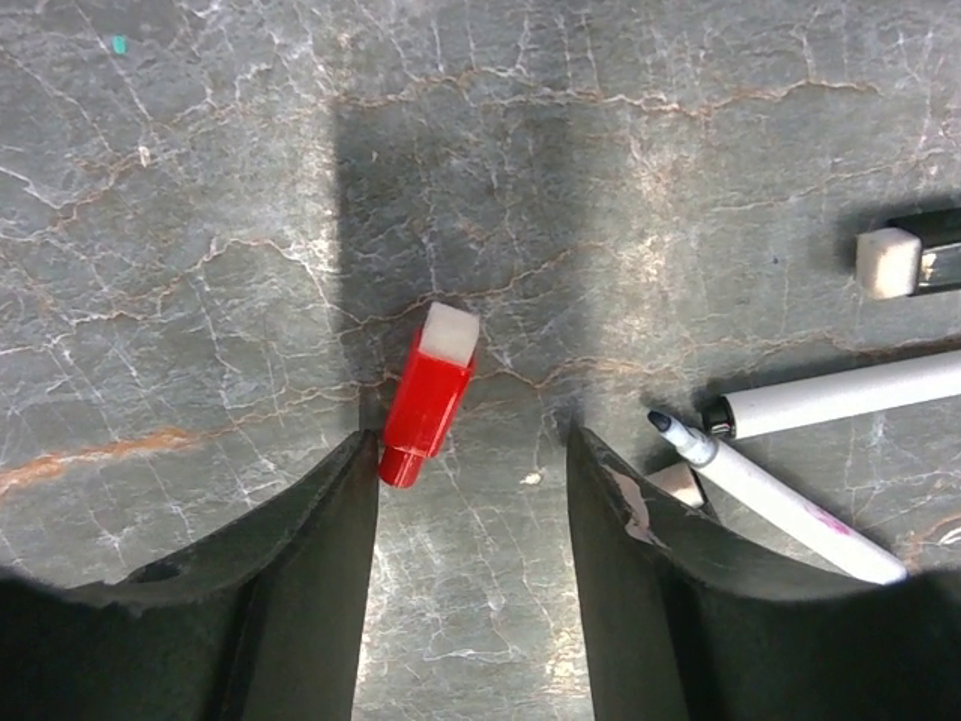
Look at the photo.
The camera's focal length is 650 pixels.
1. Suppose the white pen near (719, 464) gets towed away from the red pen near (440, 353). Which side of the white pen near (719, 464) is at the back, right or left?
left
2. In the camera image, which way should you move to go from the white pen near (719, 464) toward the red pen near (440, 353), right or left?
left
3. Cropping slivers off the image's lower edge, which object is lost sooner, the white pen near (719, 464) or the red pen near (440, 353)?
the white pen
